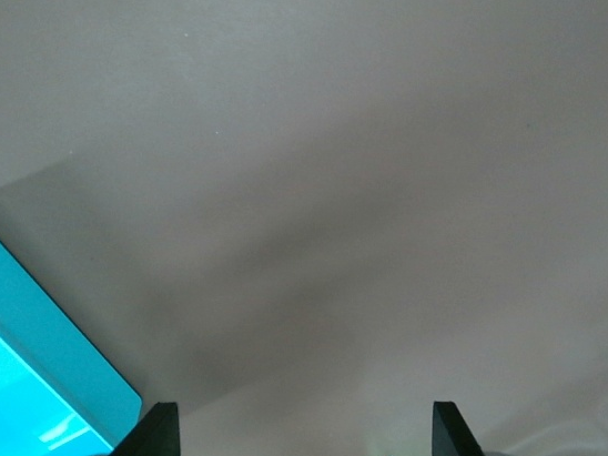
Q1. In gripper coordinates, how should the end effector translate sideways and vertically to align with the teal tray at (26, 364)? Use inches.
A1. Left: 10.9 in / down: 2.7 in

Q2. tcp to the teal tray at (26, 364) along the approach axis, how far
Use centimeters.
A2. 22.6 cm

